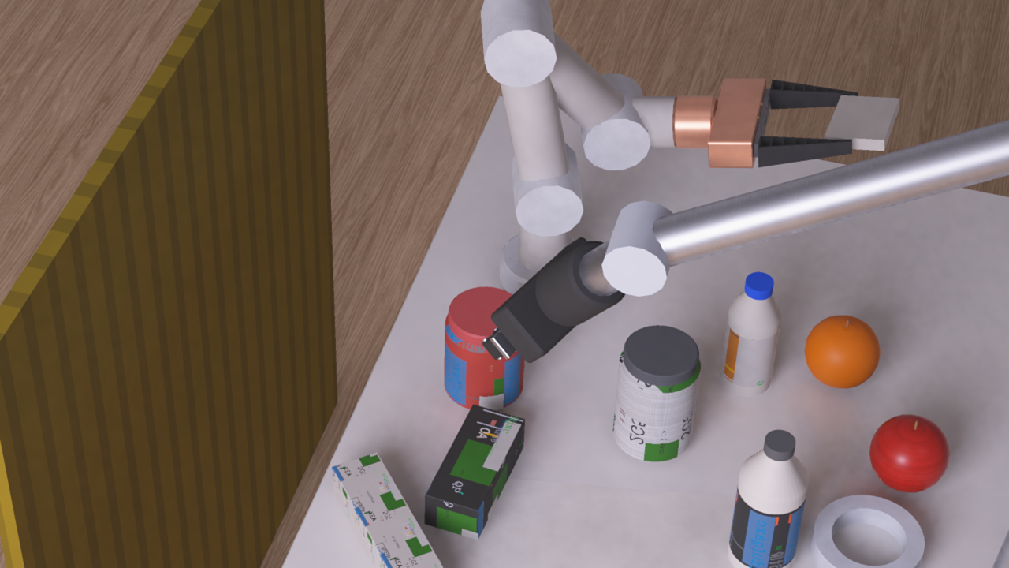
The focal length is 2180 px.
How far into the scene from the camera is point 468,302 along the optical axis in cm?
231.3

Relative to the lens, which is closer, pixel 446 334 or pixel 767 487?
pixel 767 487

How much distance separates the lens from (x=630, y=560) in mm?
2209

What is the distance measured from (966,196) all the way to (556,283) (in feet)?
3.229

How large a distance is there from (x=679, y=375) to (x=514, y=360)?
0.625 ft

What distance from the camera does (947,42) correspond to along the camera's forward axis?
394.2 centimetres

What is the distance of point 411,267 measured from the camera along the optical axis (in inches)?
136.41

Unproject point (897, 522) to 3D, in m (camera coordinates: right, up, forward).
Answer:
(0.401, -0.243, 2.227)

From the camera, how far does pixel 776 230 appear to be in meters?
1.688

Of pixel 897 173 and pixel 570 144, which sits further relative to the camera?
pixel 570 144

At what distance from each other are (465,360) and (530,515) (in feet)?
0.589

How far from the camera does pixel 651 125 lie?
2397 mm

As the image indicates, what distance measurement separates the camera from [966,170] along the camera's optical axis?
64.40 inches

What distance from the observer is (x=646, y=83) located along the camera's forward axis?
3829 mm

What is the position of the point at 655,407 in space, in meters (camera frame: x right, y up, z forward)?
(0.155, -0.127, 2.244)

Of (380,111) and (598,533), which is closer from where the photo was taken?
(598,533)

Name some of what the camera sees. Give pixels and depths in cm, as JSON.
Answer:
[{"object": "bottle", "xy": [751, 338], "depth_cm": 232.2}, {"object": "box", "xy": [474, 472], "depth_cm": 222.9}]

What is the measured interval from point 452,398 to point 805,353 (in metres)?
0.389
